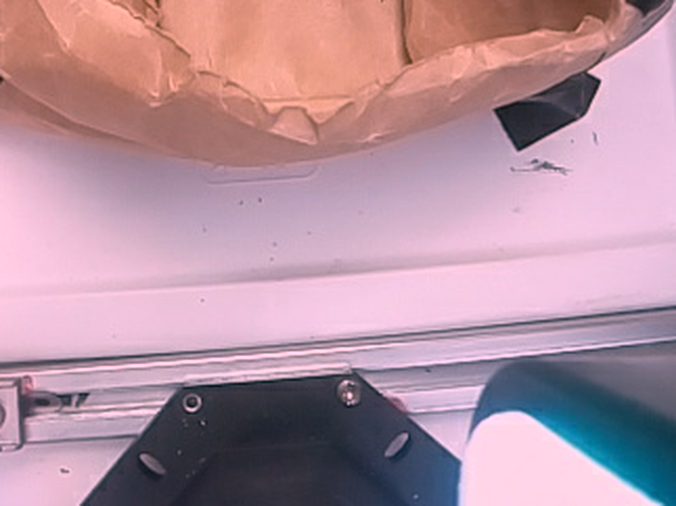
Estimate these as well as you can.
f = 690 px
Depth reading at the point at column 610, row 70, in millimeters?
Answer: It's 303 millimeters away.
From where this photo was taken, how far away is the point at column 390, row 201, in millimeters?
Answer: Maybe 289 millimeters.
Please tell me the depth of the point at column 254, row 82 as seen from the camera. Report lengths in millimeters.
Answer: Roughly 279 millimeters.
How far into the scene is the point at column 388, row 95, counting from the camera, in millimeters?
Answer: Maybe 158 millimeters.
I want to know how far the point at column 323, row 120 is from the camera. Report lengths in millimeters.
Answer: About 151 millimeters from the camera.
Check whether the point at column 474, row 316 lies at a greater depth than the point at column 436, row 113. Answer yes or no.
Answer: Yes.
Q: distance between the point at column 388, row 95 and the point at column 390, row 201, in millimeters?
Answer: Best guess: 133 millimeters.
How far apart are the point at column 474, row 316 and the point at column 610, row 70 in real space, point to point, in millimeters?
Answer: Somewhere around 117 millimeters.
